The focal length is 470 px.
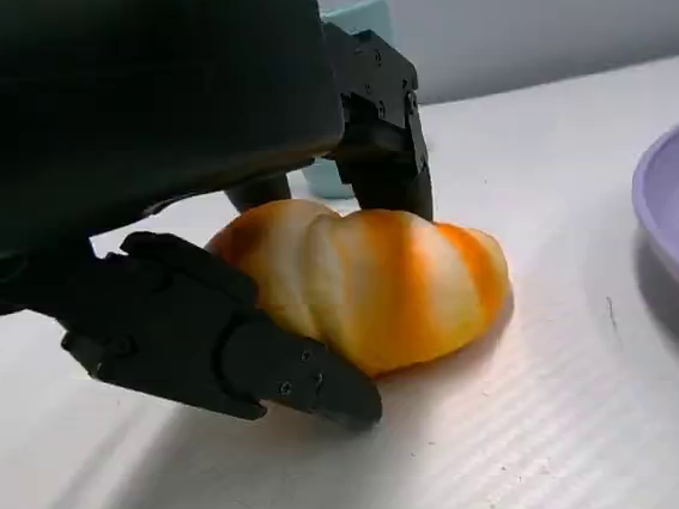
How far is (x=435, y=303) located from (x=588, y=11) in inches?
12.00

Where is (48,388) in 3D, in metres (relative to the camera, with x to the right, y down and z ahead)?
(-0.126, 0.058, 0.204)

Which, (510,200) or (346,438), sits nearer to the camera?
(346,438)

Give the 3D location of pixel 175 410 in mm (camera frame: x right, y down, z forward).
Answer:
(-57, 55, 164)

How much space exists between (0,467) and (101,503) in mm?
60

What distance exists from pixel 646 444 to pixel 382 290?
69mm

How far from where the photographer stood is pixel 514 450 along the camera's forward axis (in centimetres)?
10.9

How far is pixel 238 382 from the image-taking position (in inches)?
3.65

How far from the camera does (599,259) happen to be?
0.157m

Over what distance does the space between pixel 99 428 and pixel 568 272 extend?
6.85 inches

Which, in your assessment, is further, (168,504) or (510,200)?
(510,200)

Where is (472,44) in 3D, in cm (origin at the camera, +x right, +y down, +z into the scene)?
(10.2, -16.1, 36.1)

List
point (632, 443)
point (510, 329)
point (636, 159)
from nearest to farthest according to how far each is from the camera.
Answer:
point (632, 443) < point (510, 329) < point (636, 159)

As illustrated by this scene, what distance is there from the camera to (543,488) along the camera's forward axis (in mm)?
100

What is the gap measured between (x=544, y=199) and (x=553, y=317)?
0.254 ft

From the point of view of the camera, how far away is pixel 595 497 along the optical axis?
0.094 m

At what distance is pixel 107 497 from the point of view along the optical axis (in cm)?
14.0

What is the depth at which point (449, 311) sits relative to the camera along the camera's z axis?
13.0 centimetres

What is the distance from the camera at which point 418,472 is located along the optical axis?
11.3 centimetres

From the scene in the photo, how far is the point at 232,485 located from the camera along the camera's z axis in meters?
0.128

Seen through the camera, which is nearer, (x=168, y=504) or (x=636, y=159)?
(x=168, y=504)

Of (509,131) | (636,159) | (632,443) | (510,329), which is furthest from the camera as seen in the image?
(509,131)

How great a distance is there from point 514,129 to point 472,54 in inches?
4.64
